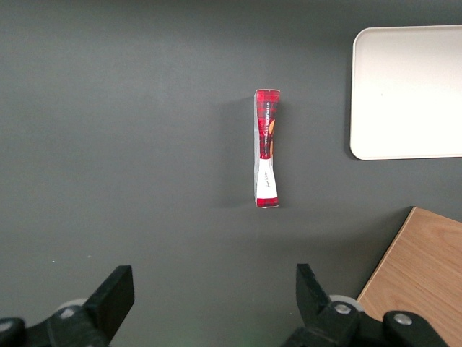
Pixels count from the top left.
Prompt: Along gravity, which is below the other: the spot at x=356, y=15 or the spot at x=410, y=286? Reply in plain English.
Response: The one that's lower is the spot at x=356, y=15.

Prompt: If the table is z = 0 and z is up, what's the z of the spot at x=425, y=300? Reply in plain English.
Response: Measured up from the table, the spot at x=425, y=300 is at 15.4 cm.

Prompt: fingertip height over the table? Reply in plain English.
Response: The fingertips are 44.6 cm off the table.

